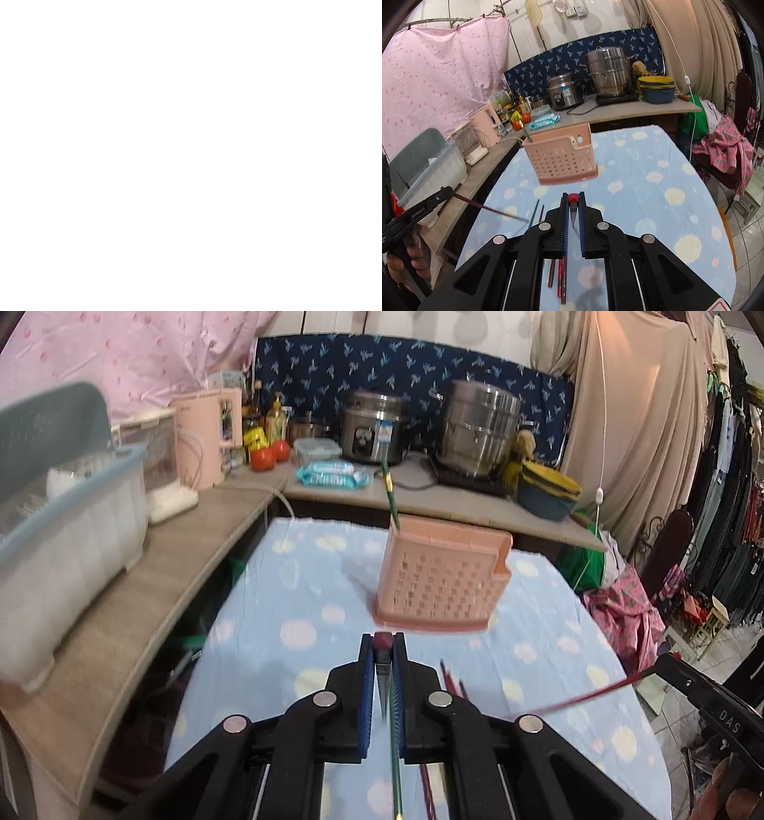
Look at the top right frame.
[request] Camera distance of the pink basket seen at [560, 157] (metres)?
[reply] 0.394
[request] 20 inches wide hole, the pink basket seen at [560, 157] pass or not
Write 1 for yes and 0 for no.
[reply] 1
